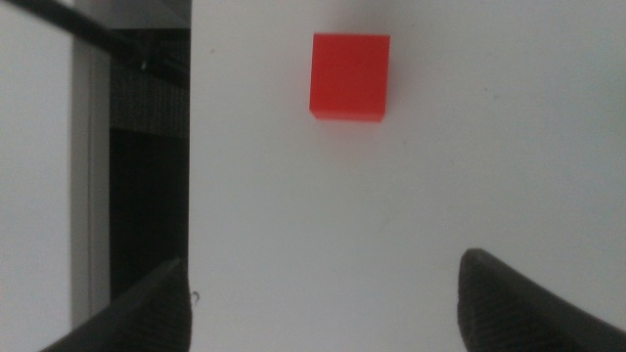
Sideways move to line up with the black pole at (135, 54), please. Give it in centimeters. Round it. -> Left 16 cm.
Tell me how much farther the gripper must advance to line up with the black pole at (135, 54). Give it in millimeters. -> 303 mm.
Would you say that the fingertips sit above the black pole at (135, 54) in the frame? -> No.
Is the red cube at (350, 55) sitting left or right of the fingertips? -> Right.
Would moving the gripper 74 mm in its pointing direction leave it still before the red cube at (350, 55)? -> Yes.
